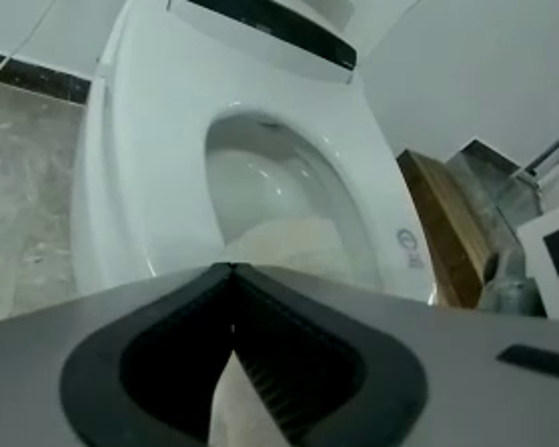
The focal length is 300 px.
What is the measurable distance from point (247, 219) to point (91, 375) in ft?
1.537

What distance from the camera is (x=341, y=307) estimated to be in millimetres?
92

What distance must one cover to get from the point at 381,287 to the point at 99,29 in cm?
71.5

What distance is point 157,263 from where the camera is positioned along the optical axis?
174 millimetres

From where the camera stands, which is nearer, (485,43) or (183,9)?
(183,9)

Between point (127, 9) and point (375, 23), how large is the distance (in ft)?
1.293

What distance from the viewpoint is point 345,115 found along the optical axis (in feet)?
1.360

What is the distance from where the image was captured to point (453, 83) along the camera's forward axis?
3.172 ft

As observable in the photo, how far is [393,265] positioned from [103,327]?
0.309 m

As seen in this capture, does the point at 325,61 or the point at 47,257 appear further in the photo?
the point at 47,257

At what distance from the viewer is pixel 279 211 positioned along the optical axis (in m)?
0.519

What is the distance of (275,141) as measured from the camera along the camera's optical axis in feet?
1.553

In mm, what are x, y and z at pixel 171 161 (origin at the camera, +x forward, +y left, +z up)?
(217, 82, 45)

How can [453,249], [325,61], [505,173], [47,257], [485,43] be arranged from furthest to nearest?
1. [505,173]
2. [453,249]
3. [485,43]
4. [47,257]
5. [325,61]

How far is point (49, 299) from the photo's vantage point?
46.7cm

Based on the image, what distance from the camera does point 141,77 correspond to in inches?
8.60

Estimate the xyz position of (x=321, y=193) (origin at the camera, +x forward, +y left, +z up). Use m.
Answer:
(0.444, -0.061, 0.042)

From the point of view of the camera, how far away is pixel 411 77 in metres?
0.894

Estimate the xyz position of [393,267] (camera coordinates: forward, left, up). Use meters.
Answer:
(0.332, -0.120, -0.050)

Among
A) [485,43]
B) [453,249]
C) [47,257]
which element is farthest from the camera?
[453,249]

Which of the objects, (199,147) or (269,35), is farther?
(269,35)

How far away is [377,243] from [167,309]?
0.299 metres

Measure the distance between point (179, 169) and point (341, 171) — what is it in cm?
22.9
